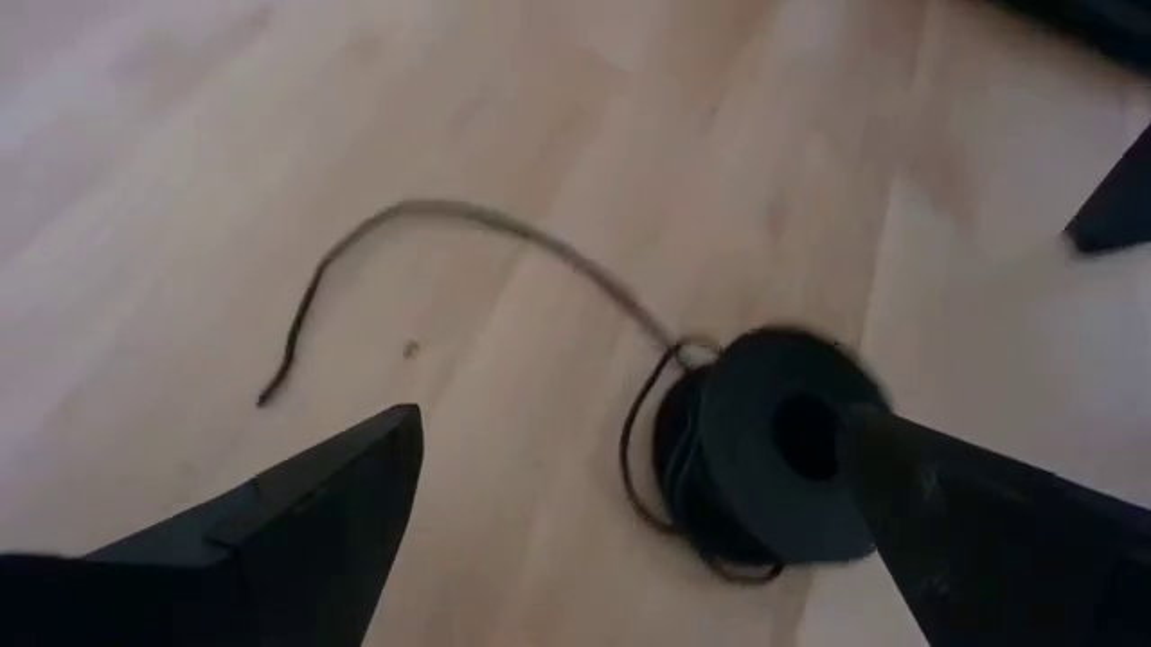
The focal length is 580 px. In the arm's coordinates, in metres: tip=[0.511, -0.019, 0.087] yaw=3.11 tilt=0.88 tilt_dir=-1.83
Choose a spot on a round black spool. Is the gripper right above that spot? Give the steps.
Round black spool: at (752, 410)
Where the gripper would land: (547, 511)
Offset right in the picture ≈ 0.051 m
Offset up in the picture ≈ 0.023 m
Picture right, in the arm's axes = (cos(yaw), sin(yaw)) = (cos(3.11), sin(3.11)) = (-1.000, 0.032)
Picture up, in the arm's axes = (-sin(yaw), cos(yaw)) = (-0.032, -1.000)
Move = offset right × picture right + offset up × picture up = 0.051 × (-1.000, 0.032) + 0.023 × (-0.032, -1.000) = (-0.052, -0.021) m
New position = tip + move = (0.511, -0.019) + (-0.052, -0.021) = (0.459, -0.040) m
Length of the move = √((-0.052)² + (-0.021)²) = 0.056 m
Lined up (within 0.02 m)? 0.056 ≥ 0.02, so no
